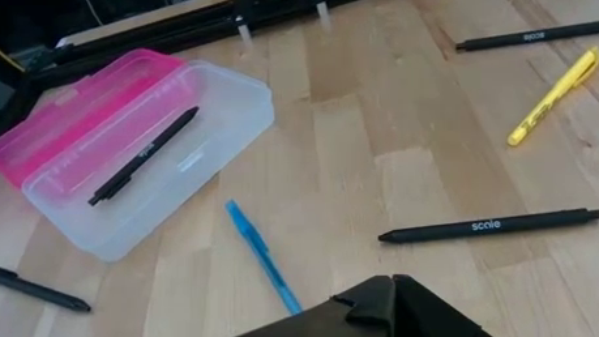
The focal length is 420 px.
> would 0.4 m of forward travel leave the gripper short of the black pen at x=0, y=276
no
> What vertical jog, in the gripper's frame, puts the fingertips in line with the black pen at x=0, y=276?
down by 0.109 m
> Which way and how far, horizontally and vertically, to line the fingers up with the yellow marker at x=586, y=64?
right by 0.200 m / up by 0.061 m
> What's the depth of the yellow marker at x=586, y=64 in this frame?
approximately 0.358 m
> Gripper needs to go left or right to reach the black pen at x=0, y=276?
left
